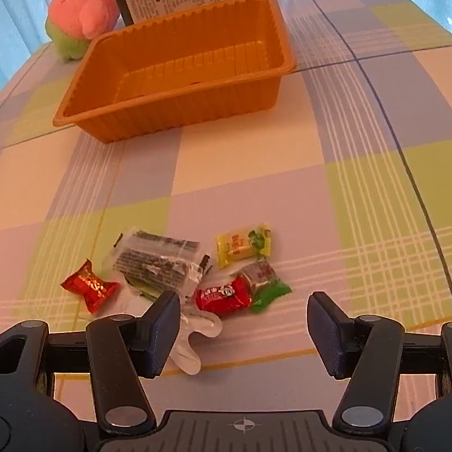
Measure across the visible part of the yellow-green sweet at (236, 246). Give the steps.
Real size ≈ 4.5 cm
Endpoints: (216, 252), (271, 238)
Size in the image = √((271 − 216)² + (252 − 238)²) = 57 px
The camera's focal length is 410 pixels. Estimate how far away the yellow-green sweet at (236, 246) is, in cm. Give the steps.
Distance from the camera = focal length × real size / size in the image = 410 × 4.5 / 57 = 32.4 cm
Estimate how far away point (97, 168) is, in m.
0.435
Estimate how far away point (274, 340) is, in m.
0.260
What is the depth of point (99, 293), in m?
0.300
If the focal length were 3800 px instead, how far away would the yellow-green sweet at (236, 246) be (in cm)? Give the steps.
Distance from the camera = focal length × real size / size in the image = 3800 × 4.5 / 57 = 300.0 cm
